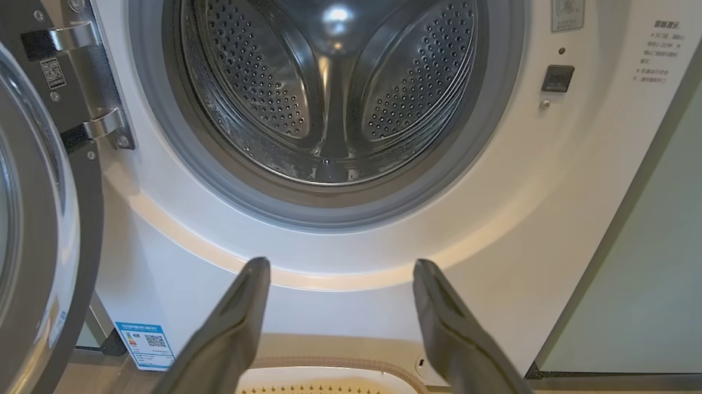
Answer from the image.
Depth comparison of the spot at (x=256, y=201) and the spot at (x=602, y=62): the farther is the spot at (x=256, y=201).
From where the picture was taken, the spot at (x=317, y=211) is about 15.8 inches away.
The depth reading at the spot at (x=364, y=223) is 16.0 inches.
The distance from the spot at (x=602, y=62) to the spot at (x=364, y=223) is 10.0 inches.
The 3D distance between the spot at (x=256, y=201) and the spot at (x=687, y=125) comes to 15.8 inches.
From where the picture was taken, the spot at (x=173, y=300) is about 18.1 inches away.
